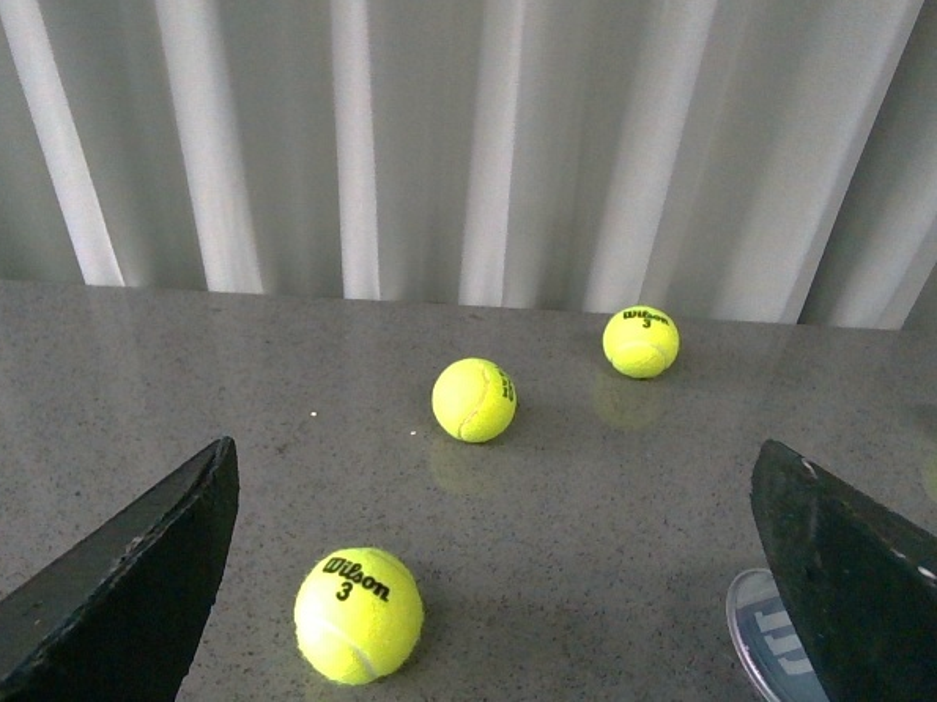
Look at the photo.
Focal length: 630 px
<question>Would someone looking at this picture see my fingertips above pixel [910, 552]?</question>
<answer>yes</answer>
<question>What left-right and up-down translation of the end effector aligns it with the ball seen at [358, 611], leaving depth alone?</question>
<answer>1.8 in left and 8.2 in down</answer>
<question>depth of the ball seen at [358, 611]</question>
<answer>~12.3 in</answer>
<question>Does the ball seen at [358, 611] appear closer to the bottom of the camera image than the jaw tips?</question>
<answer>yes</answer>
